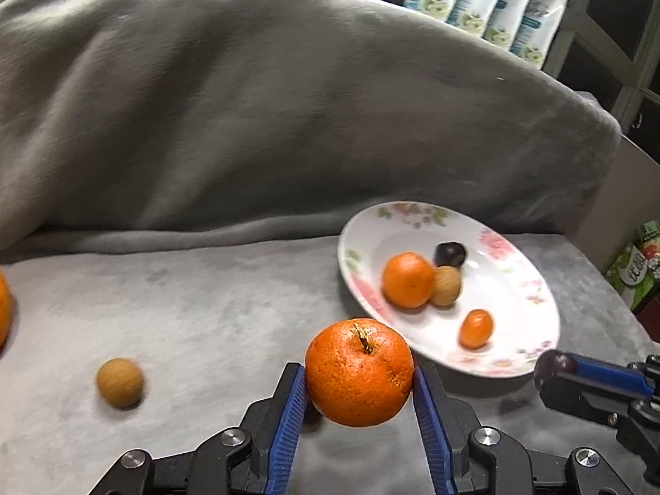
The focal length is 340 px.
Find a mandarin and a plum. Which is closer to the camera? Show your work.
Mandarin: pixel (360, 371), depth ≈ 10.9 cm
Plum: pixel (553, 365), depth ≈ 13.9 cm
Comparison: 10.9 < 13.9
Answer: mandarin
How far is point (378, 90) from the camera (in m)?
0.212
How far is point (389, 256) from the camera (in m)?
0.265
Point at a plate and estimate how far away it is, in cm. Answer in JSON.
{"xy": [526, 284], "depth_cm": 27.1}
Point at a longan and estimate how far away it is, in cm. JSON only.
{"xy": [119, 382], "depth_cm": 13.1}
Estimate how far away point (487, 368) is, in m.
0.186
